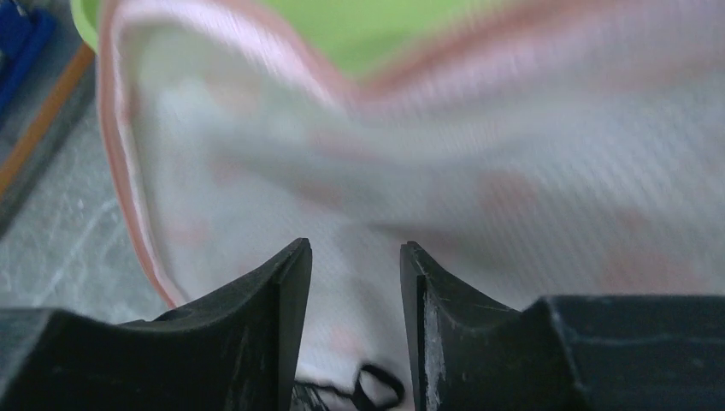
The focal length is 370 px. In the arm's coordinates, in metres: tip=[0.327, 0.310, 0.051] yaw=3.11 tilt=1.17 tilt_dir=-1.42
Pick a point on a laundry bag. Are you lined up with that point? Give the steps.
Laundry bag: at (492, 130)
Where the gripper would land, going straight down: (375, 256)
Gap right in the image: about 0.056 m
Gap up in the image: about 0.043 m
Image right, in the arm's axes = (cos(yaw), sin(yaw)) = (cos(3.11), sin(3.11)) = (-1.000, 0.032)
Image up, in the arm's axes = (-sin(yaw), cos(yaw)) = (-0.032, -1.000)
Move = gap right * image right + gap up * image up = 0.056 * (-1.000, 0.032) + 0.043 * (-0.032, -1.000) = (-0.057, -0.041) m
Target = tip + move = (0.327, 0.310) + (-0.057, -0.041) = (0.270, 0.269) m
Distance to move = sqrt((-0.057)^2 + (-0.041)^2) = 0.070 m
Lined up (within 0.02 m)? 0.070 >= 0.02, so no
